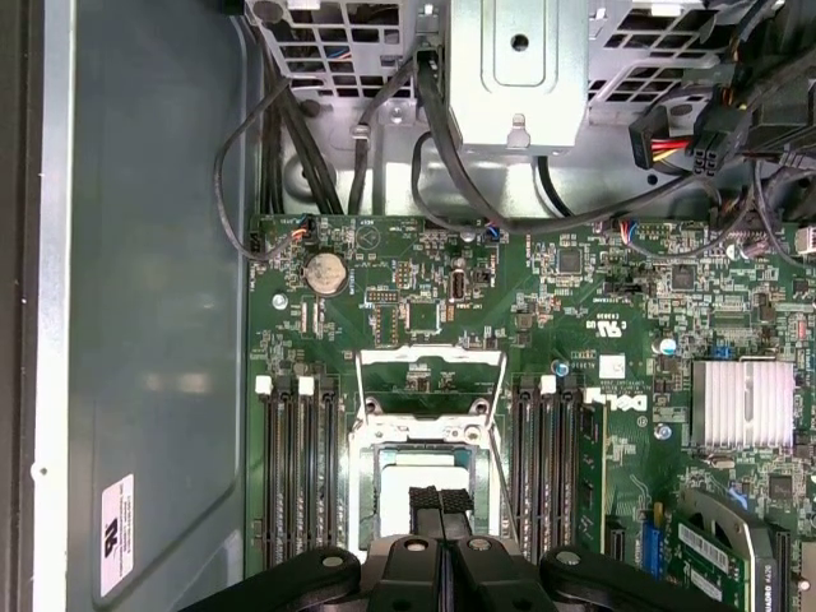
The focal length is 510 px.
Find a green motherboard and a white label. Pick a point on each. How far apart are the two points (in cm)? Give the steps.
Green motherboard: pixel (630, 381), depth ≈ 25.5 cm
White label: pixel (117, 497), depth ≈ 14.6 cm
Difference in the image plane ≈ 19.9 cm
Depth difference = 25.5 − 14.6 = 10.9 cm
Distance = √(difference in the image plane² + depth difference²) = √(19.9² + 10.9²) = 22.7 cm
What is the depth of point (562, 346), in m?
0.255
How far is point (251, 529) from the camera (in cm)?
25.4
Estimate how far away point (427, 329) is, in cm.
25.5
